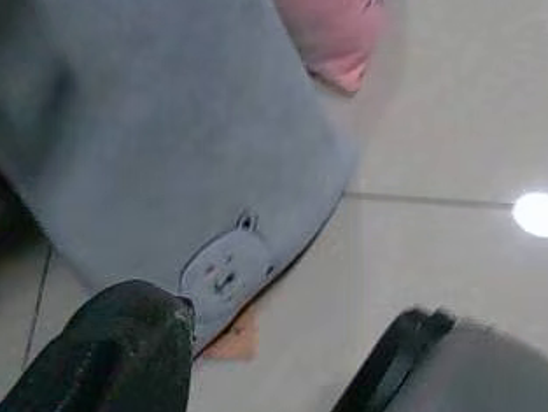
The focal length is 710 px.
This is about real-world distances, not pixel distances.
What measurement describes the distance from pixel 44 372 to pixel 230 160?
1.307ft

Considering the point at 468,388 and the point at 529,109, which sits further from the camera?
the point at 529,109

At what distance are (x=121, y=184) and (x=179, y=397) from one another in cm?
33.4

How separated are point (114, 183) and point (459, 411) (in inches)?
11.43

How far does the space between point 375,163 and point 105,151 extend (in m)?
0.291

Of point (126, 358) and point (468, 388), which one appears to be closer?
point (126, 358)

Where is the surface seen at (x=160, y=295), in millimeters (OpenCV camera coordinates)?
(-15, 12, 96)

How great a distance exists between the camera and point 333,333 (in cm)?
57.2

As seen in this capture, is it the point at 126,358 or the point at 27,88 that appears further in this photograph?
the point at 27,88

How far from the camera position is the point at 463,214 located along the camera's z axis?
1.997ft

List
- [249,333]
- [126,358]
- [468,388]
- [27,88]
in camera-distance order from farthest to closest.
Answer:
[249,333], [27,88], [468,388], [126,358]

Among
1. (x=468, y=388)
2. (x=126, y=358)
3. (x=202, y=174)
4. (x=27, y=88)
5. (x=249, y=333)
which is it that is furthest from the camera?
(x=249, y=333)

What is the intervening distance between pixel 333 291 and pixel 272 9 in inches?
9.25

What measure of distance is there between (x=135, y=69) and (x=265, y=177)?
142 mm

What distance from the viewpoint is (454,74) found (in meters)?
0.668

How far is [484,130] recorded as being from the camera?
643mm

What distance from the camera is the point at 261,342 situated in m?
0.572

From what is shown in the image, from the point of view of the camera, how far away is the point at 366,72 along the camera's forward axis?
0.666 m

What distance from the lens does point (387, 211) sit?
61.3 cm

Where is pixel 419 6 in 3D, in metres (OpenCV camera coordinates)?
(0.144, -0.197, 0.702)

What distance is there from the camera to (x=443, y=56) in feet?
2.220

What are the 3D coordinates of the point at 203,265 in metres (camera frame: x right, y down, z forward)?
(-0.047, 0.042, 0.495)

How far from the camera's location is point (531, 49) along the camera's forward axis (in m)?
0.682
